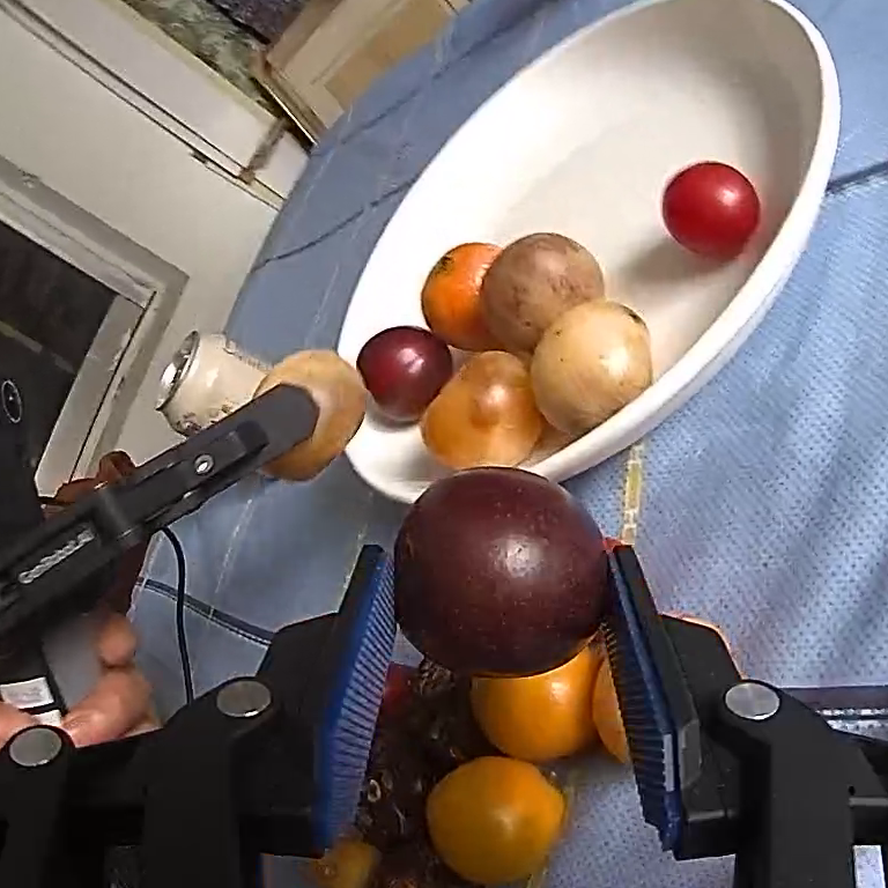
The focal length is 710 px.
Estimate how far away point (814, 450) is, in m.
0.182
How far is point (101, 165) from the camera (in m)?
1.366
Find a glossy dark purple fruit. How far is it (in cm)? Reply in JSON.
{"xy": [502, 556], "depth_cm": 10.7}
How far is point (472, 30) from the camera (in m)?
0.604
